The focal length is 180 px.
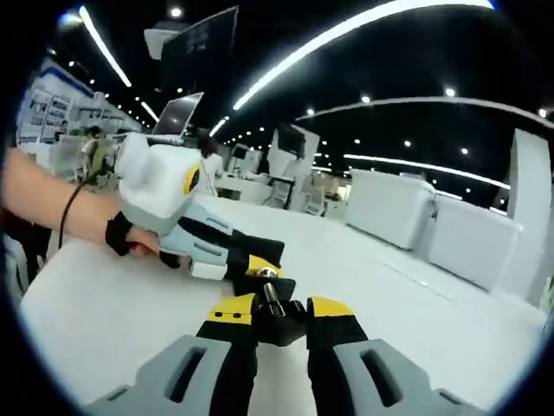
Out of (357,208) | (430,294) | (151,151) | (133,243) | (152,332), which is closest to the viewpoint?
(152,332)

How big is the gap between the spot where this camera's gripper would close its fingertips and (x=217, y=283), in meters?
0.089

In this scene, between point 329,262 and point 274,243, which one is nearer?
point 274,243

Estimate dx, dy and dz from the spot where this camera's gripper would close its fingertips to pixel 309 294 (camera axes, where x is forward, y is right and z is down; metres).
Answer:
(0.081, 0.019, 0.050)

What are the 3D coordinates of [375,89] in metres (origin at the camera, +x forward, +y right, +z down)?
(2.351, 1.546, -2.038)

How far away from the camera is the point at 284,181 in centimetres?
213.5

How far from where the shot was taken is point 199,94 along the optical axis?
25.48 inches

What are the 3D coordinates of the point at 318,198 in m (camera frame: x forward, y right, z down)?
(3.070, 0.583, -0.189)

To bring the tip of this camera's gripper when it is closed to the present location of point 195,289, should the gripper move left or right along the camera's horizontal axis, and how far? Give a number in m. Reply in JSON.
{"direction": "left", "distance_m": 0.094}

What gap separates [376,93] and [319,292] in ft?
11.281

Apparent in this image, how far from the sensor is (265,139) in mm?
4991

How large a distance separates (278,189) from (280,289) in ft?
7.053

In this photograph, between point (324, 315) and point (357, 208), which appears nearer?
point (324, 315)

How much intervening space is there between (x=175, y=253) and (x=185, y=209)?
0.167 feet

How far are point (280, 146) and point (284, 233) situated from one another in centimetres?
168.3

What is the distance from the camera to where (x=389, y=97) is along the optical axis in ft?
7.707

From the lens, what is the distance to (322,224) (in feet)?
2.327

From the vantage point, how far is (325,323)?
7.1cm

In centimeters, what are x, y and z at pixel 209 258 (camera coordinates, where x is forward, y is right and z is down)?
(14.7, -6.6, 4.3)

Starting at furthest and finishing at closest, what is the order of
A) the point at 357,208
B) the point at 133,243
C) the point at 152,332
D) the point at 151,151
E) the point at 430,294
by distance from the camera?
the point at 357,208 > the point at 430,294 > the point at 133,243 > the point at 151,151 > the point at 152,332

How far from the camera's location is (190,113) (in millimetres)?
633

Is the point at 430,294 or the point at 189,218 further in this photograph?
the point at 430,294

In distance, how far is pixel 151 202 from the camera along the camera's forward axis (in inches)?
4.41

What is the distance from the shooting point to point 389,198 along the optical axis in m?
0.668

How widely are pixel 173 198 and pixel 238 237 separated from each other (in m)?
0.086

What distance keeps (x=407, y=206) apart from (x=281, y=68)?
8.639 ft

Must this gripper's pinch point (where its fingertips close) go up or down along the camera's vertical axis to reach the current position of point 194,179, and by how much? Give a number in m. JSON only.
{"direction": "up", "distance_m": 0.080}
